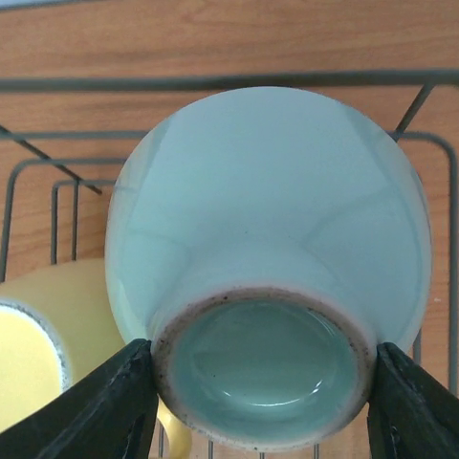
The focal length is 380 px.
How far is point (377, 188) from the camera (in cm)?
9.6
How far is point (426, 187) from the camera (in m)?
0.234
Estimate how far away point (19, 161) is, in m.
0.267
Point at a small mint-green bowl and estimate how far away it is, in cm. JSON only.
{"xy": [268, 220], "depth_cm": 8.8}
